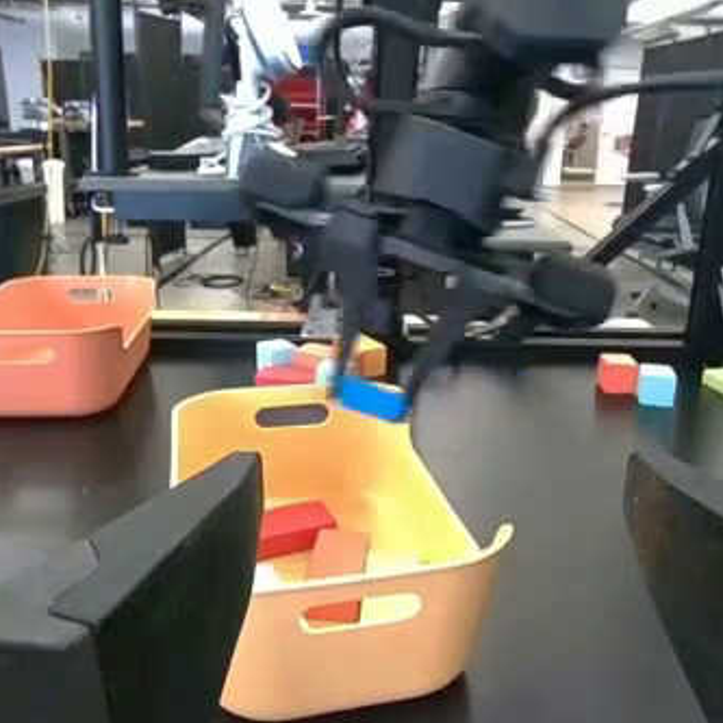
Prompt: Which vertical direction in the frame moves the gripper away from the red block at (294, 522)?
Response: up

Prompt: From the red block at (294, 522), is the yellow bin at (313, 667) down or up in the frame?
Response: down

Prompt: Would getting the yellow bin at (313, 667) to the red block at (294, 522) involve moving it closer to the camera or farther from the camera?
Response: farther

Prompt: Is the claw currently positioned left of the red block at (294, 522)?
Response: no

